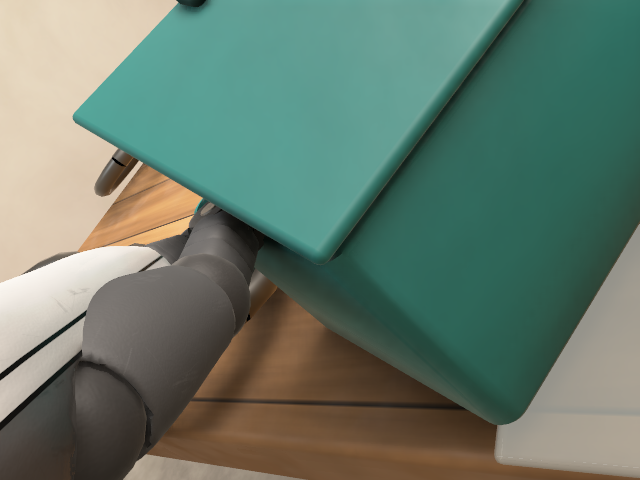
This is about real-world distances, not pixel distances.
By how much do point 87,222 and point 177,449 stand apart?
63.57 inches

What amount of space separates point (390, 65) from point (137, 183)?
608 mm

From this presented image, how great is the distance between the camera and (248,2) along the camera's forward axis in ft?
0.570

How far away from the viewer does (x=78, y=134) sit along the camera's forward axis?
1.784 metres

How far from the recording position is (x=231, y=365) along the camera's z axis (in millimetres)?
288

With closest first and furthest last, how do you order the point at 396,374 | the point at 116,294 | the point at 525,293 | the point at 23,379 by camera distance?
the point at 23,379 < the point at 116,294 < the point at 525,293 < the point at 396,374

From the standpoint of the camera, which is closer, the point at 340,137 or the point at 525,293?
the point at 340,137

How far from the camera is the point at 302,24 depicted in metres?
0.155

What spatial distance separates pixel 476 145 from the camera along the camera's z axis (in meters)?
0.134

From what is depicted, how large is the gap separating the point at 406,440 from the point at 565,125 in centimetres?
12.1

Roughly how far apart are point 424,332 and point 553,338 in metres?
0.052

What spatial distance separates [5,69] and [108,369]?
1913 millimetres

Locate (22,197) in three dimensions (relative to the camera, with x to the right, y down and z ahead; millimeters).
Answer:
(-924, -132, 1610)

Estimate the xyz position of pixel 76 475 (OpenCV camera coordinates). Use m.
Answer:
(-0.034, 0.033, 0.073)

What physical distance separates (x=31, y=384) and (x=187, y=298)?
0.038 meters

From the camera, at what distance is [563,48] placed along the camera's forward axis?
0.144 meters

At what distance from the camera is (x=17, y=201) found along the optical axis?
1.597 m

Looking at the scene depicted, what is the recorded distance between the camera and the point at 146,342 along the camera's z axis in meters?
0.088

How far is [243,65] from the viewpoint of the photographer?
6.15 inches

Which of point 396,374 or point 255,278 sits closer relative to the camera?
point 396,374

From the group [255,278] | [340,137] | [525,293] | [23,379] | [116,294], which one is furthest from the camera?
[255,278]

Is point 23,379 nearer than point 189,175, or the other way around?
point 23,379

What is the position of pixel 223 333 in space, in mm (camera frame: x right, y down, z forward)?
(-20, 20, 109)
